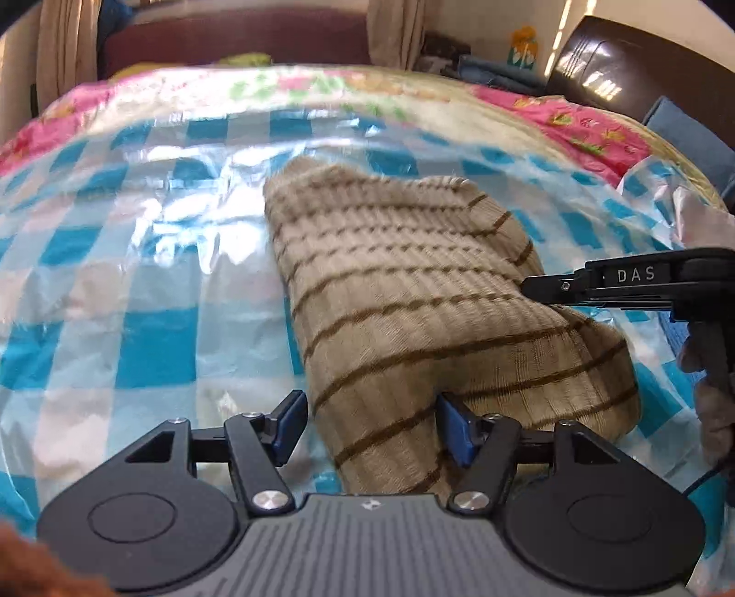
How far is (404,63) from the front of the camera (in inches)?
58.92

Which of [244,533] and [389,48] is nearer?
[244,533]

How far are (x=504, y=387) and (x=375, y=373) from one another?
2.35 inches

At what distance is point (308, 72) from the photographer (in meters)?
0.734

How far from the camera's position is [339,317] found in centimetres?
15.2

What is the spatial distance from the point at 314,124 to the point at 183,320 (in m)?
0.337

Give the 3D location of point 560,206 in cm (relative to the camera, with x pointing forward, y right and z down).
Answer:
(37.1, 24.4, -14.4)

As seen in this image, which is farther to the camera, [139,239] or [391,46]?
[391,46]

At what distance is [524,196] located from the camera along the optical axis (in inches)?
14.47

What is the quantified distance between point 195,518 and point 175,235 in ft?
0.822

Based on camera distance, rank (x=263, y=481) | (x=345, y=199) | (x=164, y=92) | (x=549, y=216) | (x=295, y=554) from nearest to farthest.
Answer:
1. (x=295, y=554)
2. (x=263, y=481)
3. (x=345, y=199)
4. (x=549, y=216)
5. (x=164, y=92)

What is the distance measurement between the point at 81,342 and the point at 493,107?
3.314ft

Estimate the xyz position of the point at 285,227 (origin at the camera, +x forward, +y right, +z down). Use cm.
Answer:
(21.8, -5.6, -6.2)

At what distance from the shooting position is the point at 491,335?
148 millimetres

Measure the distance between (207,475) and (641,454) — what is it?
26.3 centimetres

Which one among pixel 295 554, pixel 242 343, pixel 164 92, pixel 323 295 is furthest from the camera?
pixel 164 92

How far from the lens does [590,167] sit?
61.5 centimetres

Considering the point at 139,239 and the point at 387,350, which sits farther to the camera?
the point at 139,239

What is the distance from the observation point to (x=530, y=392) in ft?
0.473

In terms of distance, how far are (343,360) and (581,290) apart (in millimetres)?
125

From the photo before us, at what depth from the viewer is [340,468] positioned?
0.134 m

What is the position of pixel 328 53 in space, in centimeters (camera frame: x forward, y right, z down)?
(145.3, -22.2, -146.0)

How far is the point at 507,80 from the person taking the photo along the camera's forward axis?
1109 mm
